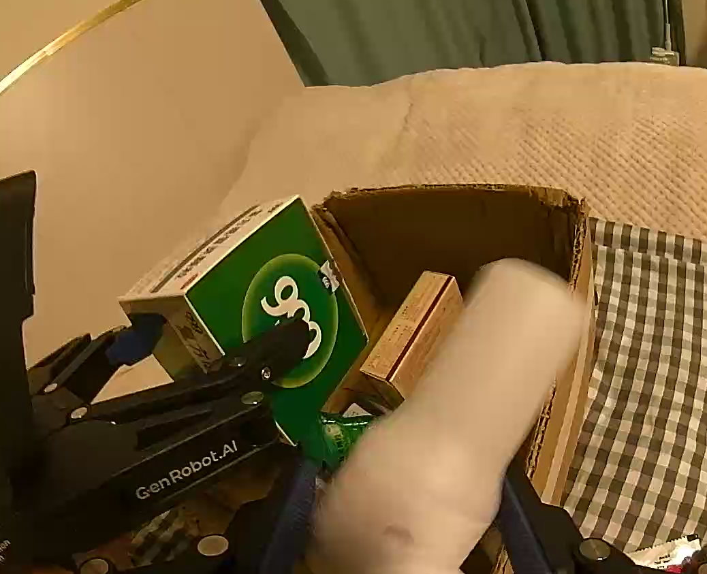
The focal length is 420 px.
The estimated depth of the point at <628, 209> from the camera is 35.1 centimetres.
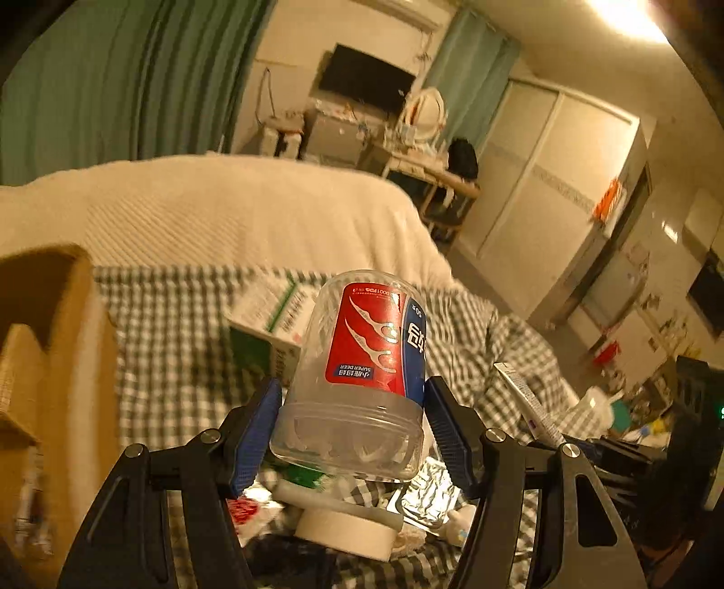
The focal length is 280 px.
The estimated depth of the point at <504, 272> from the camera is 213.0 centimetres.
